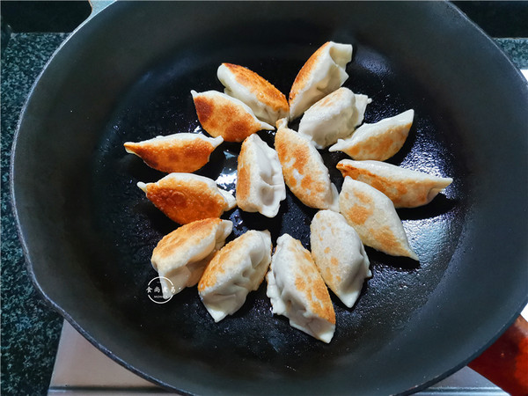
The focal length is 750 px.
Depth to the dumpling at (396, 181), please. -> 20.4 inches
